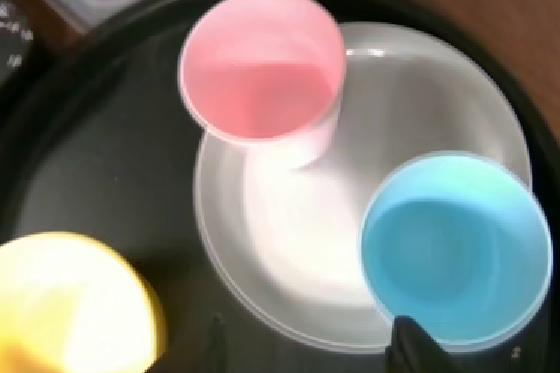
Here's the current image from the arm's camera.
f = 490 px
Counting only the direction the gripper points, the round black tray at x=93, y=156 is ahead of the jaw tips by 214 millimetres.
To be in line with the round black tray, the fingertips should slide 138 millimetres to the left.
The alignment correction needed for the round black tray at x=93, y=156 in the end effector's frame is 138 millimetres to the left and 57 millimetres down.
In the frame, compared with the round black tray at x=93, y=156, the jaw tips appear lower.
